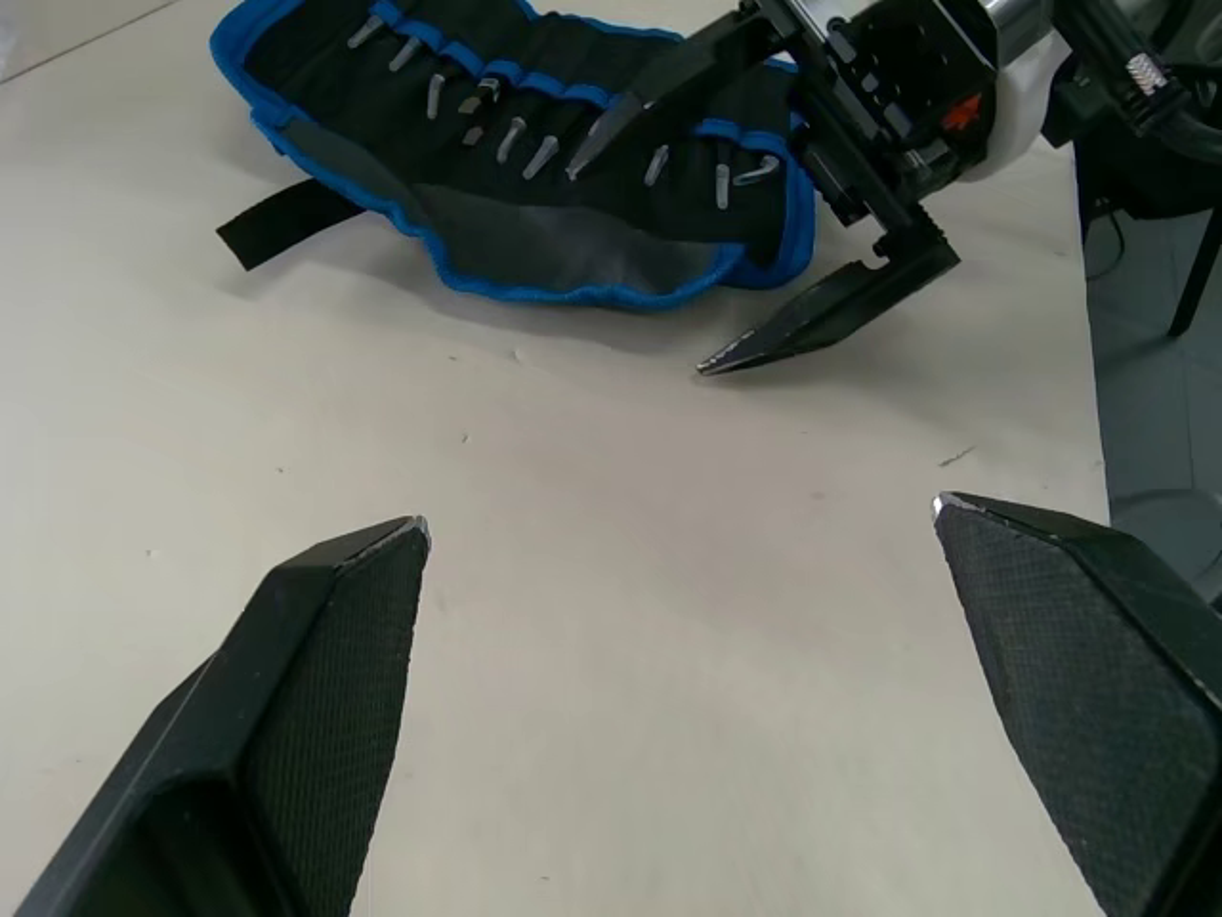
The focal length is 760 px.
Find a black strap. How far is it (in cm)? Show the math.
Location: (308, 209)
Edges: (276, 193), (301, 241)
Size in pixels = sqrt((301 - 276)**2 + (241 - 193)**2) = 54 px
Physical size ~ 1.7 cm
Distance = focal length * physical size / size in pixels = 760 * 1.7 / 54 = 23.9 cm
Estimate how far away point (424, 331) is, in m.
0.219
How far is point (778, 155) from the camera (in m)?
0.258
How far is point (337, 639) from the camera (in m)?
0.071
